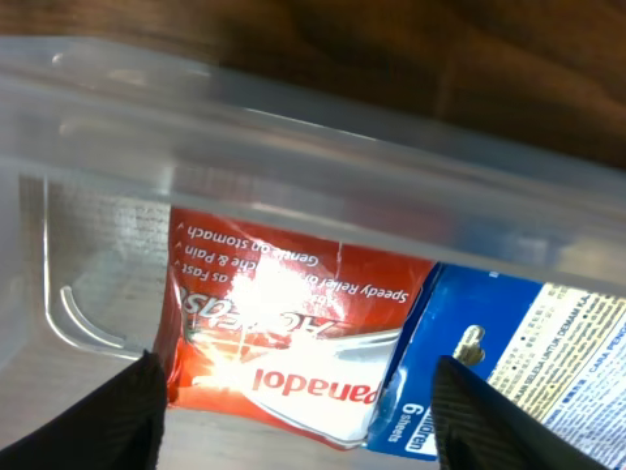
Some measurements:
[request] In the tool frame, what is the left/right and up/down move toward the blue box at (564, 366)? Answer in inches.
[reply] right 3.3 in, then down 0.9 in
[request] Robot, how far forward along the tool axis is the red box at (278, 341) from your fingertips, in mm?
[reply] 16 mm
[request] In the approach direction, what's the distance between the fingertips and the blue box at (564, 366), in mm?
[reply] 34 mm
